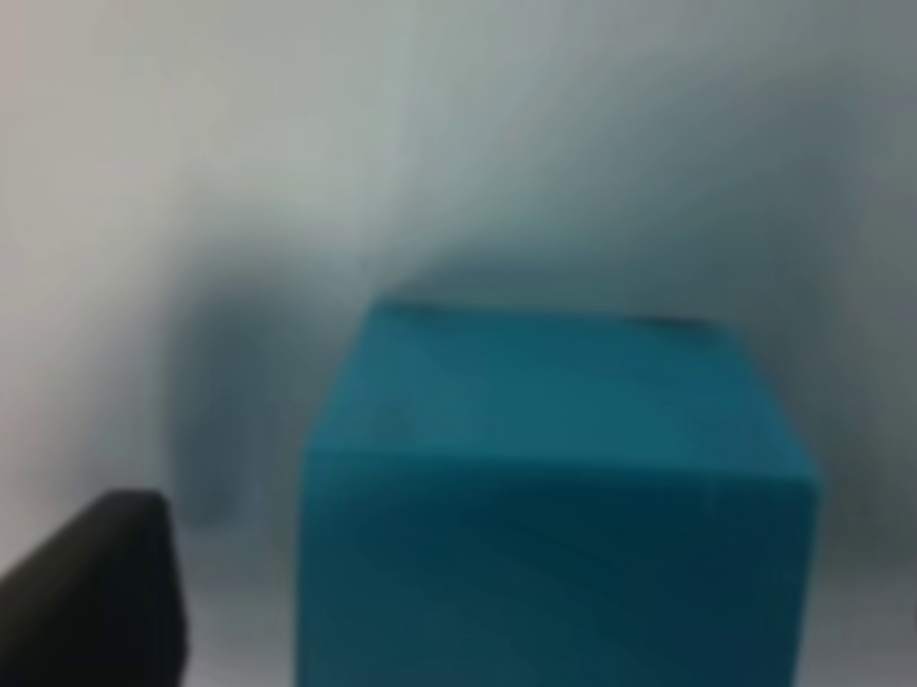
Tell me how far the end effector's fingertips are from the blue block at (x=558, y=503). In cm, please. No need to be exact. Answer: 3 cm
